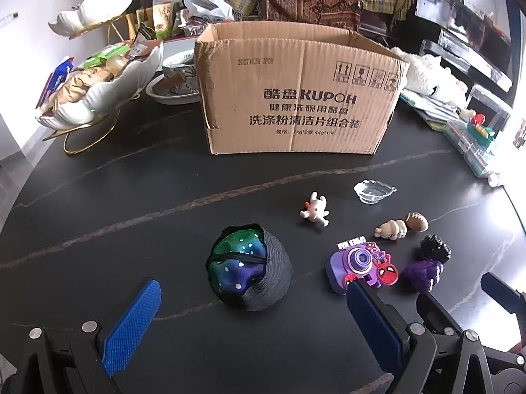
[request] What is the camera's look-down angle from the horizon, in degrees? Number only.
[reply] 52
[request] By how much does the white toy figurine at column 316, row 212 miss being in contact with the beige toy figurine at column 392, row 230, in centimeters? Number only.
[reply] 5.4
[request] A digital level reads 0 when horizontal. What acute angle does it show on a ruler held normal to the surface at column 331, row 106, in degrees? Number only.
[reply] 2
